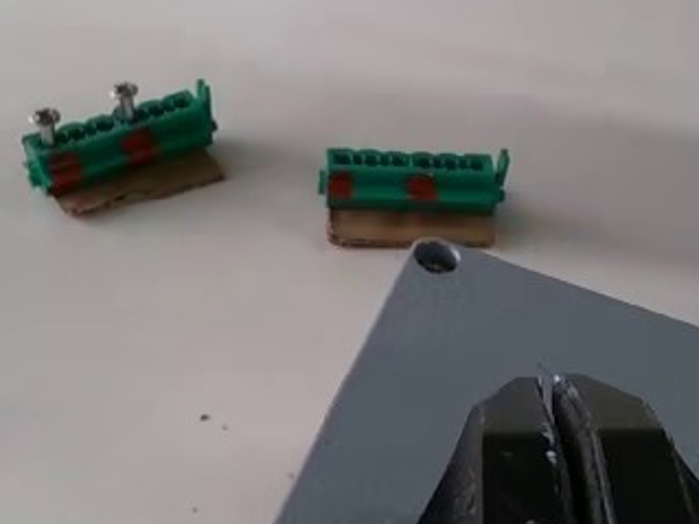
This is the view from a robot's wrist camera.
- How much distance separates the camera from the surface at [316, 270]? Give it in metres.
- 0.223 metres
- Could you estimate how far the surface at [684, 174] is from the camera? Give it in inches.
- 10.1 inches
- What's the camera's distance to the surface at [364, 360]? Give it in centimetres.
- 13.4 centimetres
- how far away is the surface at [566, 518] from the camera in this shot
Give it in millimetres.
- 65 millimetres
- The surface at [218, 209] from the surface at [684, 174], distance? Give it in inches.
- 5.5 inches
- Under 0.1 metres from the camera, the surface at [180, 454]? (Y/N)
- N
